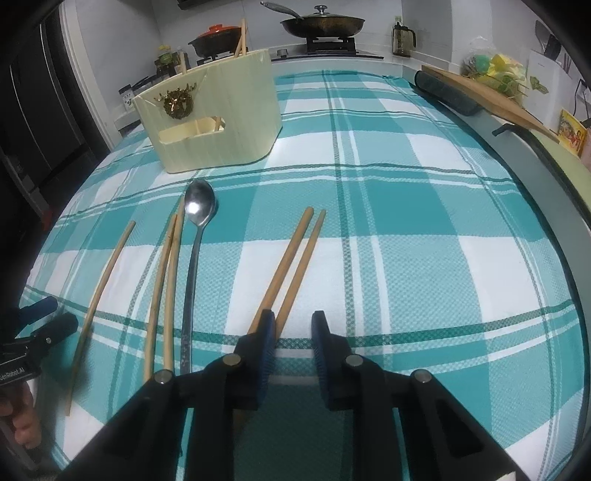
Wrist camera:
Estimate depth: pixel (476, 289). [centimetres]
The depth is 12.3 cm.

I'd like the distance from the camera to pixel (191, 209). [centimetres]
19.0 cm from the camera.

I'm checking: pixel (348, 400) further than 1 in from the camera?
Yep

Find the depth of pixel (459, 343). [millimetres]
Pixel (459, 343) sits about 106 mm away.

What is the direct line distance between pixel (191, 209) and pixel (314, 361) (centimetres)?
That's roughly 16.3 cm.

